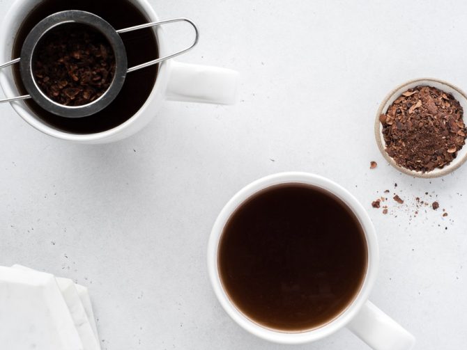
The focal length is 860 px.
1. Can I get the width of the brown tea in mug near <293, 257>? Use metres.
Looks like 0.080 m.
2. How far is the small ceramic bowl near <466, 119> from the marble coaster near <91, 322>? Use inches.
Best guess: 9.9 in.
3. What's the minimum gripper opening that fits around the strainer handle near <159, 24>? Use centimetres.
Around 2.0 cm across.
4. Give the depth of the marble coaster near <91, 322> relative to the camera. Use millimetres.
Around 510 mm.
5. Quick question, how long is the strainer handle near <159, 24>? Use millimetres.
That's around 39 mm.
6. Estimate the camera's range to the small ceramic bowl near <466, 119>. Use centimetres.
It's roughly 50.9 cm from the lens.
